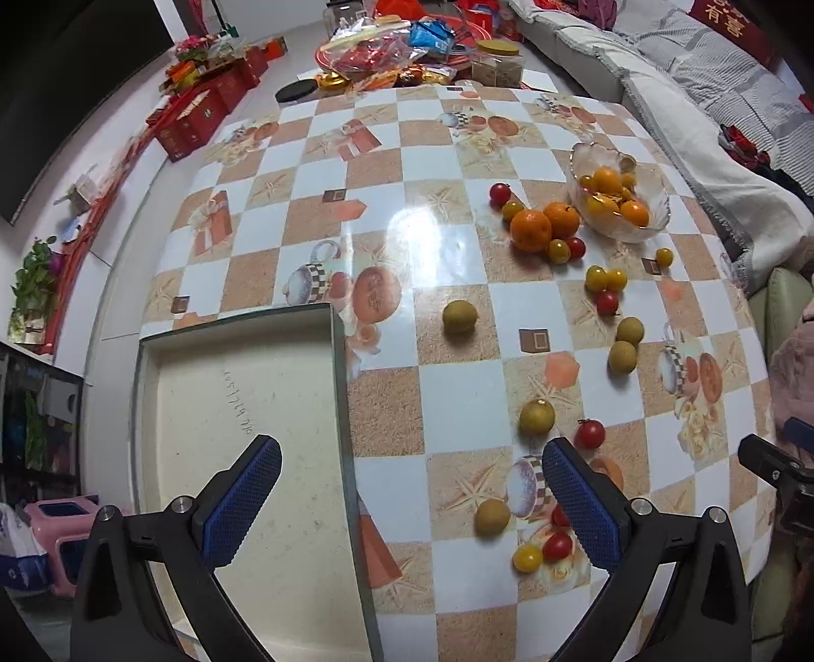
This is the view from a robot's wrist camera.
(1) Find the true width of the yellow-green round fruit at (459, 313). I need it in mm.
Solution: around 26 mm
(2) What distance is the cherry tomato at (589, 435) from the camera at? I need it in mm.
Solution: around 194 mm
